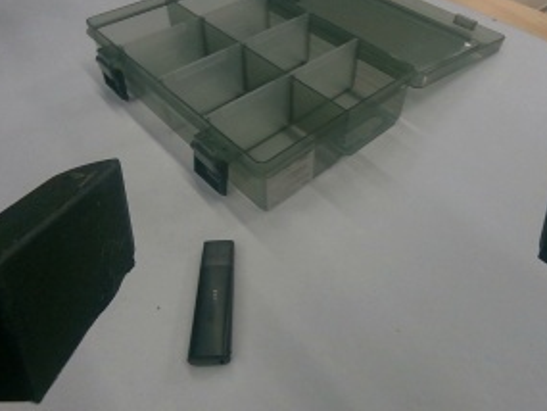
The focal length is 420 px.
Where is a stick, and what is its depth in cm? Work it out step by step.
Pixel: (217, 300)
Edges: (209, 364), (214, 241)
Apparent size = √((214 − 209)² + (364 − 241)²) = 123 px
Physical size ≈ 6.0 cm
Distance = focal length × physical size / apparent size = 420 × 6.0 / 123 = 20.5 cm
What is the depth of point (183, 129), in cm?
25.6
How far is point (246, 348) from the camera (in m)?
0.186
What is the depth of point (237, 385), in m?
0.176
